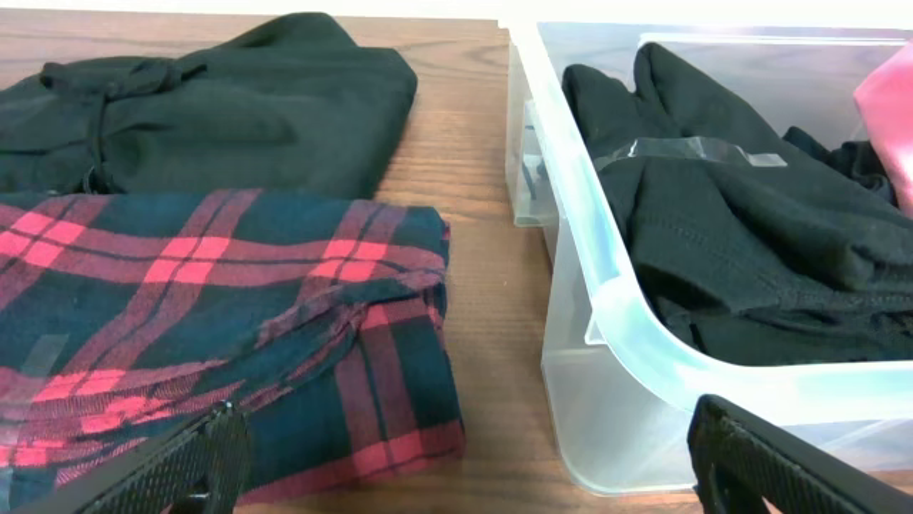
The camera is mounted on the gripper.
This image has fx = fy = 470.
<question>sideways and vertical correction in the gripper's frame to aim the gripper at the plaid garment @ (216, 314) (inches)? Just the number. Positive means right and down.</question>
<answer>-4.2, 1.6</answer>
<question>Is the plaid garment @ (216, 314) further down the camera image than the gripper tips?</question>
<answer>no</answer>
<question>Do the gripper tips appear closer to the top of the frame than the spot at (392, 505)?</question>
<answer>yes</answer>
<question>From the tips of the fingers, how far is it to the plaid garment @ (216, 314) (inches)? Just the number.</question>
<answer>6.0</answer>
